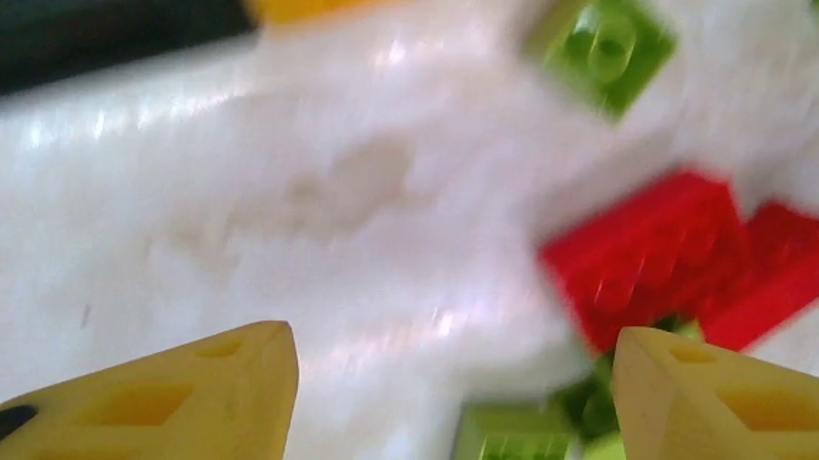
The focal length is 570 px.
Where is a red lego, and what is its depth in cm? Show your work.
Position in the image: (641, 260)
Edges: (569, 302), (736, 209)
Size in pixels = √((736 - 569)² + (302 - 209)²) = 191 px
Actual size ≈ 6.3 cm
Distance = focal length × actual size / size in pixels = 570 × 6.3 / 191 = 18.8 cm
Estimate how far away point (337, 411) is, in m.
0.189
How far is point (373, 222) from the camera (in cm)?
17.8
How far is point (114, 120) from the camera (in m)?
0.154
